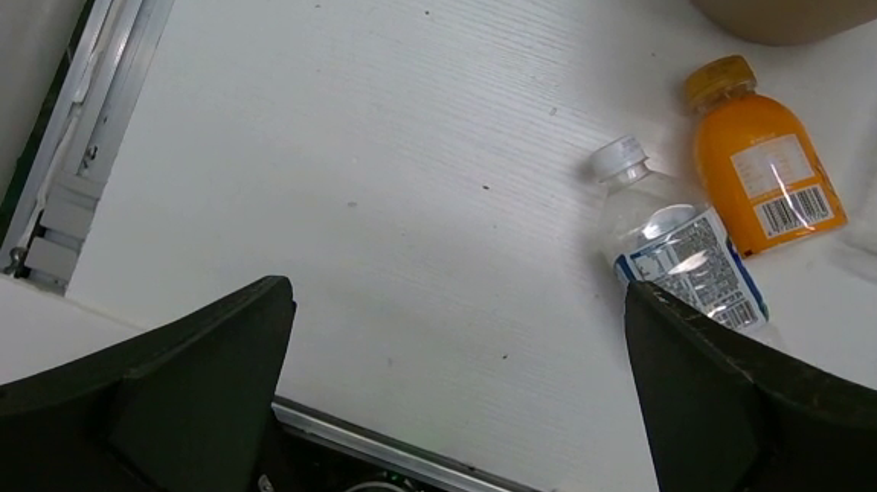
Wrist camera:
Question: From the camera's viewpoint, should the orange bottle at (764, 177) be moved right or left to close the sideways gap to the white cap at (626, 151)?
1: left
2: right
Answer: 1

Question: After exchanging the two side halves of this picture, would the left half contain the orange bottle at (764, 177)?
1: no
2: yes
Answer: 2

